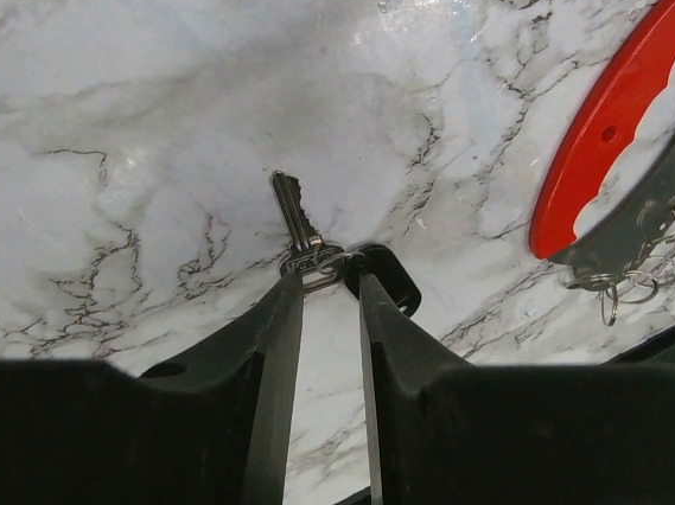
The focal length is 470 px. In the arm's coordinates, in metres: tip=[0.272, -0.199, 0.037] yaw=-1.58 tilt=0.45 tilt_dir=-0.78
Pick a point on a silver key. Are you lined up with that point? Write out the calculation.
Silver key: pixel (292, 215)
Going straight down, the gripper lands at: (313, 248)
Error right in the image ≈ -0.006 m
Error up in the image ≈ 0.015 m
Image right, in the arm's axes = (cos(yaw), sin(yaw)) = (cos(-1.58), sin(-1.58)) = (-0.009, -1.000)
Image up, in the arm's axes = (-sin(yaw), cos(yaw)) = (1.000, -0.009)
Move = error right × image right + error up × image up = -0.006 × (-0.009, -1.000) + 0.015 × (1.000, -0.009) = (0.015, 0.006) m
Goal = tip + move = (0.272, -0.199) + (0.015, 0.006) = (0.287, -0.193) m
Distance to move = √(0.015² + 0.006²) = 0.016 m
Lined up (within 0.02 m)? 0.016 < 0.02, so yes
